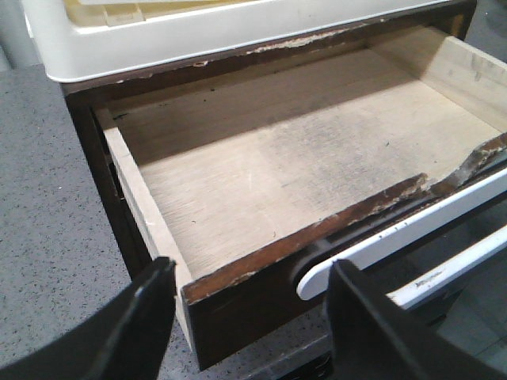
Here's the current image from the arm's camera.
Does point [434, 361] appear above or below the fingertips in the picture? below
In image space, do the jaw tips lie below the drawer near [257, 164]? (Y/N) Y
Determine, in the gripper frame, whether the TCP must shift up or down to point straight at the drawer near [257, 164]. down
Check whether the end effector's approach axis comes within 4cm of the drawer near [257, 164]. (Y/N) Y
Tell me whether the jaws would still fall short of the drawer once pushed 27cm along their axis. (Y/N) N
